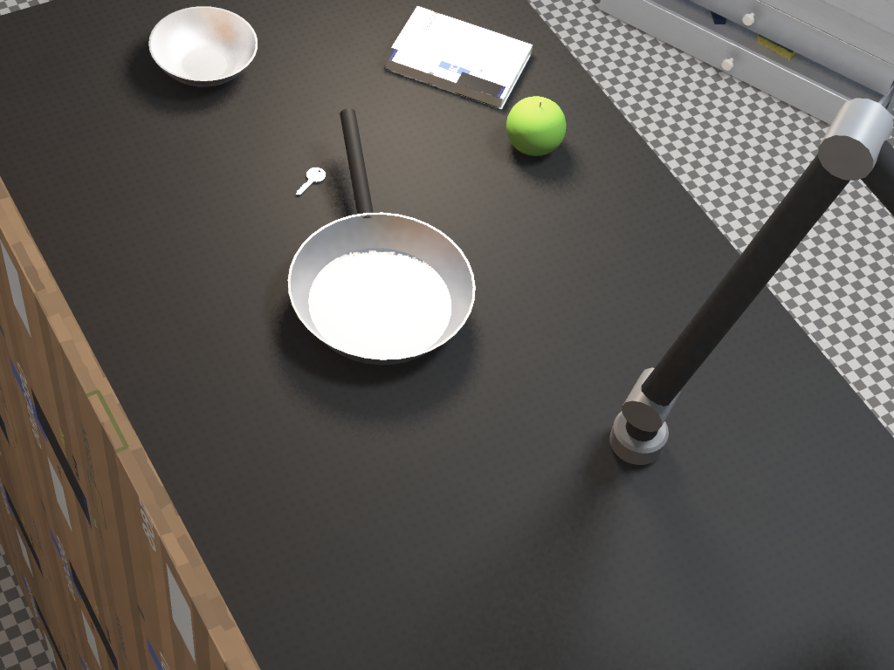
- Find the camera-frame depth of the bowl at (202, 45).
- Roughly 2.27 metres.
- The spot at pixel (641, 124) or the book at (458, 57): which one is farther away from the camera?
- The spot at pixel (641, 124).
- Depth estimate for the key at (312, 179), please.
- Roughly 2.14 metres.
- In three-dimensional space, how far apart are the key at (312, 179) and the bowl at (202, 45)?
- Roughly 0.30 metres.
